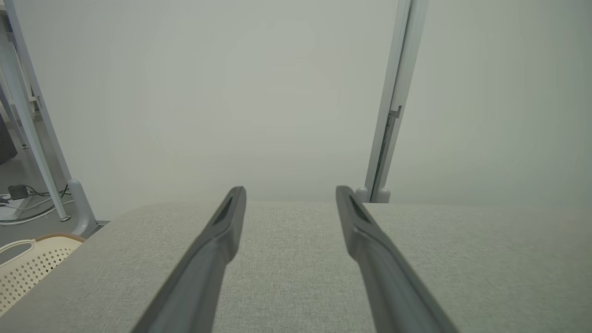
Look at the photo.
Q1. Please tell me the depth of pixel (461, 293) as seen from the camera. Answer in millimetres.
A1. roughly 243 mm

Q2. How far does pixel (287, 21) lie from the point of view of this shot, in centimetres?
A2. roughly 56.4 cm

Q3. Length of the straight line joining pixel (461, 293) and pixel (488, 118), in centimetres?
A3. roughly 65.1 cm

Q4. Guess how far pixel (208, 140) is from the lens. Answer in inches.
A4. roughly 27.2 in

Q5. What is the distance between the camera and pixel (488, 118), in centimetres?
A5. roughly 66.4 cm

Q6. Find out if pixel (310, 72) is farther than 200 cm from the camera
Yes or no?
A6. no

